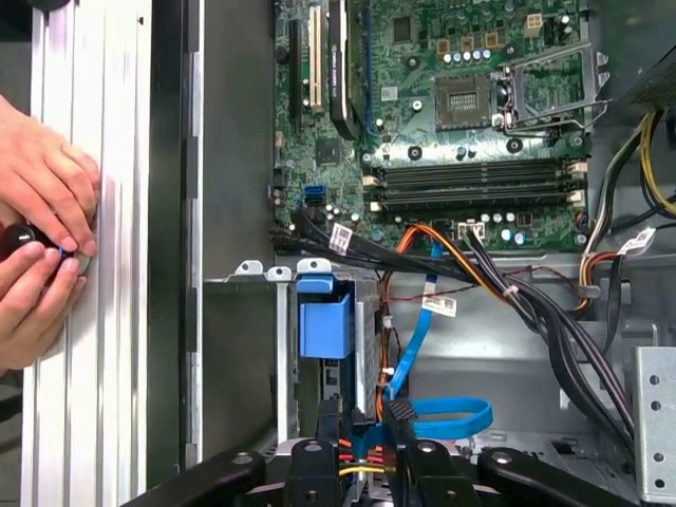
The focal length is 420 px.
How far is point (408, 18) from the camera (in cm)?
34.2
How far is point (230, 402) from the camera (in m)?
0.27
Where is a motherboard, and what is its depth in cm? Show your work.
Location: (420, 111)
Edges: (275, 119), (585, 126)
Size in the image = sqrt((585 - 275)^2 + (126 - 119)^2) = 310 px
Physical size ≈ 24.6 cm
Distance from the camera = focal length * physical size / size in the image = 420 * 24.6 / 310 = 33.3 cm
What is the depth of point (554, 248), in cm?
31.2
